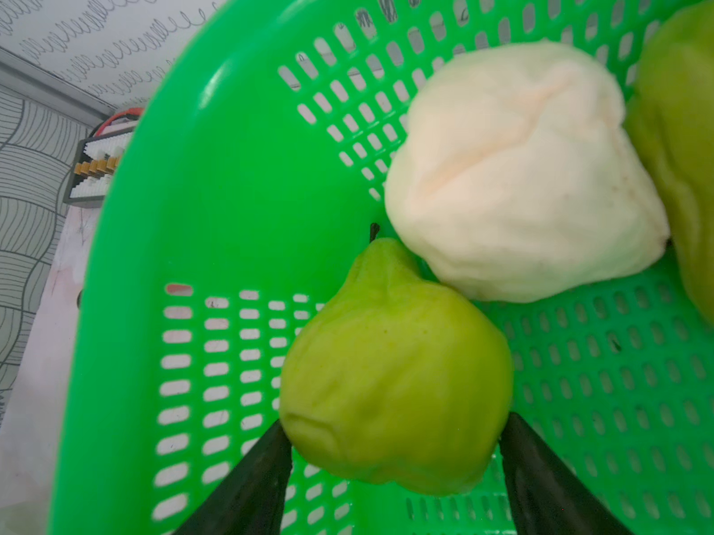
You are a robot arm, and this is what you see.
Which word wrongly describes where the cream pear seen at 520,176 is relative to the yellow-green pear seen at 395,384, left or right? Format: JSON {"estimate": "left"}
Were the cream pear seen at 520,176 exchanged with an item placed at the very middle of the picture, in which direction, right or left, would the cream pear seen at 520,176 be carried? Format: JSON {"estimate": "left"}
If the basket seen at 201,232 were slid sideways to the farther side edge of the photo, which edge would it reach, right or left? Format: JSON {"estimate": "right"}
